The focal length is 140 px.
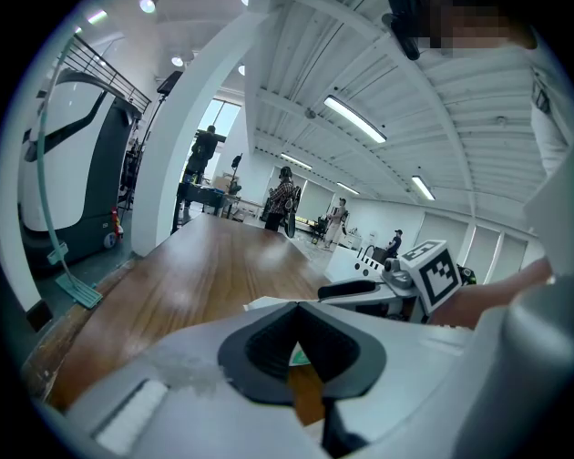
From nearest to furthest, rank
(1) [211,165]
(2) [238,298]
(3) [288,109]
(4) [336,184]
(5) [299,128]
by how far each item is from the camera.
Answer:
(2) [238,298], (3) [288,109], (5) [299,128], (4) [336,184], (1) [211,165]

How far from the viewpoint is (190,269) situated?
30.1cm

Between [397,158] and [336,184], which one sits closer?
[397,158]

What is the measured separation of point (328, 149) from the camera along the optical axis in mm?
3425

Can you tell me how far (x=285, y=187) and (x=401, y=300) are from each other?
2.10 metres

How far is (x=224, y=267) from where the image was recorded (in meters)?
0.37

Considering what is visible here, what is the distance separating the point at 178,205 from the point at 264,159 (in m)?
4.87

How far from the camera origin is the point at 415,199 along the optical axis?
3.22m

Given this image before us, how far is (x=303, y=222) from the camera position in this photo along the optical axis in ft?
16.21

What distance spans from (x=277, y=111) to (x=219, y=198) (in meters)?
2.68

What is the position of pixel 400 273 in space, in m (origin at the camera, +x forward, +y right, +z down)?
(0.151, 0.155, 0.061)

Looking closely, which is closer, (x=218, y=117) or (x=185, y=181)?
(x=185, y=181)

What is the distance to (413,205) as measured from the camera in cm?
357.9

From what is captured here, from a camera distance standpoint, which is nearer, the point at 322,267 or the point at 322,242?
the point at 322,267

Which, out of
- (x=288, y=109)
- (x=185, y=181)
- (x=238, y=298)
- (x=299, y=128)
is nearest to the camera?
(x=238, y=298)

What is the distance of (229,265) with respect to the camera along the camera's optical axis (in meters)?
0.39

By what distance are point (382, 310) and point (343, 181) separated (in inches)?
194.56

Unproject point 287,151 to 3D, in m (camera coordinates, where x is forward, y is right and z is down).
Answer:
(4.104, 0.003, -2.521)

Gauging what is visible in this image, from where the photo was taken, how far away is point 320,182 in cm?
465.3

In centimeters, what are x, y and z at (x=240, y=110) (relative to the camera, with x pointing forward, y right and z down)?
(467.6, -199.6, -508.1)

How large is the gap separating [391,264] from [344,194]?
16.806ft

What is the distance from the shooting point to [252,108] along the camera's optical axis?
229.1 centimetres

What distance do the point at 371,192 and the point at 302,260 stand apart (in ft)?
16.53
